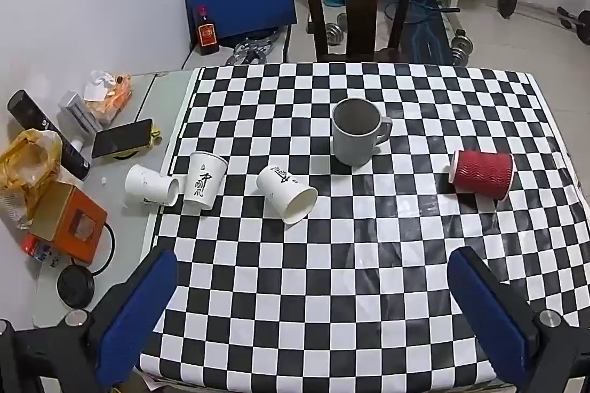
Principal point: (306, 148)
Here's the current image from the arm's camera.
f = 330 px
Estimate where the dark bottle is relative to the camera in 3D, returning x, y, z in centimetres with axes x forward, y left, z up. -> (44.6, 47.0, 3.6)
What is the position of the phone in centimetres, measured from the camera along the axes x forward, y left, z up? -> (63.4, 41.3, 3.3)
